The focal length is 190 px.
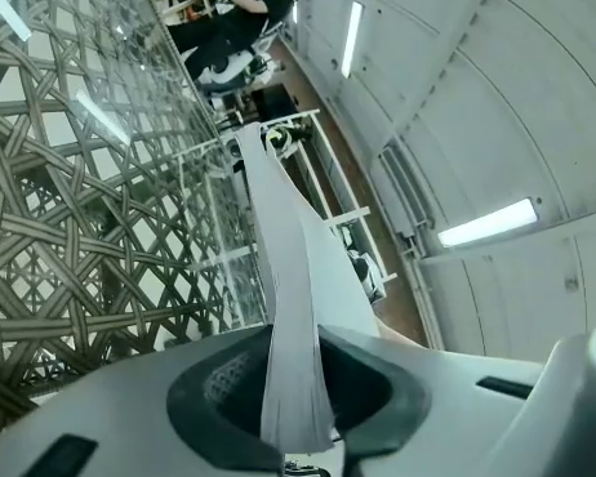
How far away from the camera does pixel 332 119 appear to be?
3713 mm

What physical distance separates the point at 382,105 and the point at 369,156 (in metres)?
1.037

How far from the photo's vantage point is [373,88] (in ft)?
9.536

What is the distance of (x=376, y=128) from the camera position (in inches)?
131.07

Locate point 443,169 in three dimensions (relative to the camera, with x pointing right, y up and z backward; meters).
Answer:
(2.010, 0.931, -2.227)

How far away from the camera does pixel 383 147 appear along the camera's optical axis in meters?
3.189

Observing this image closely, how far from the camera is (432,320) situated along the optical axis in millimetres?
3074

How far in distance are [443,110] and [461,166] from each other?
748 millimetres

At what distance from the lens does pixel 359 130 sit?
12.144 feet

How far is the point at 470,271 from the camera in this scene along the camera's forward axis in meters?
2.259

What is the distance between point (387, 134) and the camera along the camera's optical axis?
10.136ft

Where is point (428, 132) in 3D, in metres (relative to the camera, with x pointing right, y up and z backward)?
(1.846, 1.471, -2.201)

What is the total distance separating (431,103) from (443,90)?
0.272 meters

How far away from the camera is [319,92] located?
3.746 m

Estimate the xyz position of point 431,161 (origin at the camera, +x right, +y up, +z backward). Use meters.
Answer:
(1.944, 1.094, -2.376)
